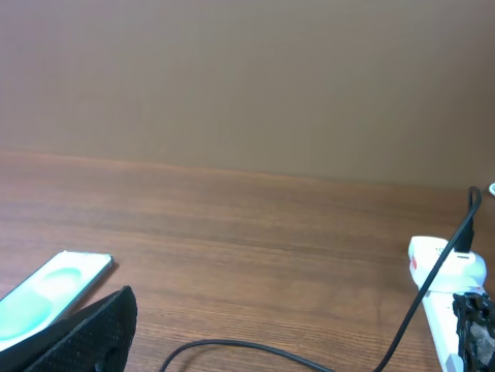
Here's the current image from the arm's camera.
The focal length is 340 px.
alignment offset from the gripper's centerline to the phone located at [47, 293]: left 25.1 centimetres; down 16.6 centimetres
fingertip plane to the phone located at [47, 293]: 18.3 centimetres
